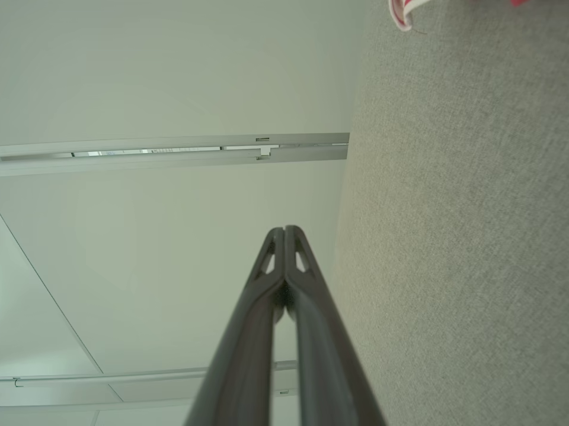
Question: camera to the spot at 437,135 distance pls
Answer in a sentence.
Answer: The depth at the spot at 437,135 is 211mm.

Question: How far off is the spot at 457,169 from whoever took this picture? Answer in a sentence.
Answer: The camera is separated from the spot at 457,169 by 193mm.

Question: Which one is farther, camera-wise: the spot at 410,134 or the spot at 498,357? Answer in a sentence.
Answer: Of the spot at 410,134 and the spot at 498,357, the more remote from the camera is the spot at 410,134.

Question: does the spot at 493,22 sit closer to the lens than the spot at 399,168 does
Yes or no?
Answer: Yes

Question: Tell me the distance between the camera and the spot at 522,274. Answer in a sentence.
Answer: The camera's distance to the spot at 522,274 comes out to 149mm.

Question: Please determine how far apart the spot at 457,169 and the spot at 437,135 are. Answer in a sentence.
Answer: The distance from the spot at 457,169 to the spot at 437,135 is 33mm.

